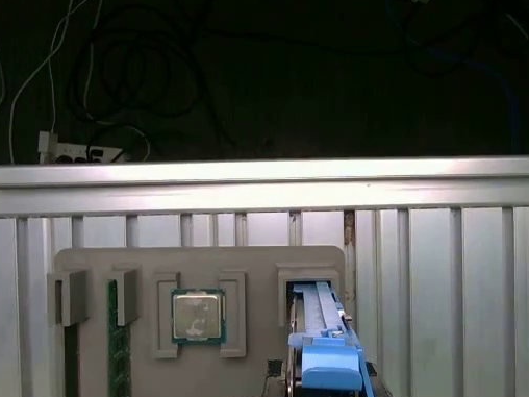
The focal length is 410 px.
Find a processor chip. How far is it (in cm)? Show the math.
Location: (196, 306)
Endpoints: (172, 316), (223, 316)
Apparent span = 223 − 172 = 51 px
Actual span ≈ 3.5 cm
Depth = focal length × actual span / apparent span = 410 × 3.5 / 51 = 28.1 cm
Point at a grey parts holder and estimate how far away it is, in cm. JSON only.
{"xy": [201, 376], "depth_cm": 29.1}
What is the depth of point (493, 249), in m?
0.308
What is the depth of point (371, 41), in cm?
113.1
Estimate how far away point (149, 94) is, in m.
1.120
